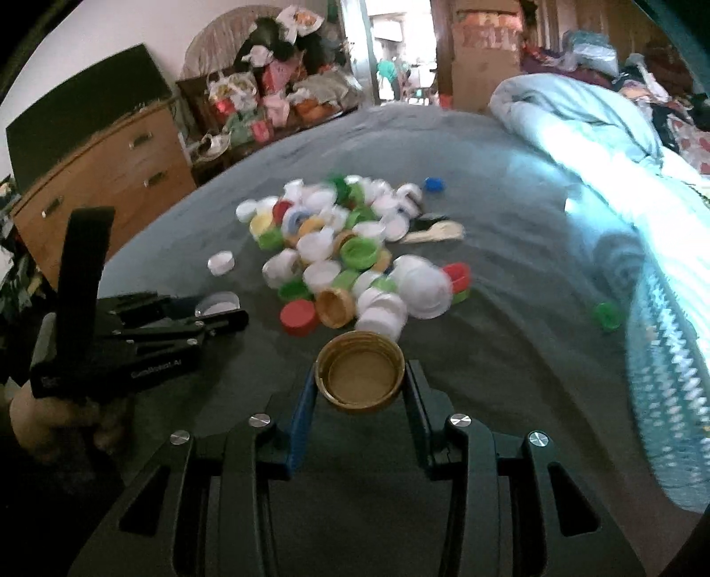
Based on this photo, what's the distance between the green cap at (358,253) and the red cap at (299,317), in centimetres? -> I get 6.6 cm.
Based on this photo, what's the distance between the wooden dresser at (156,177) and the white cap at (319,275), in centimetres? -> I get 105.6 cm.
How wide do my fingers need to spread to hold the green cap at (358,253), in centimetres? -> It's about 2.9 cm across.
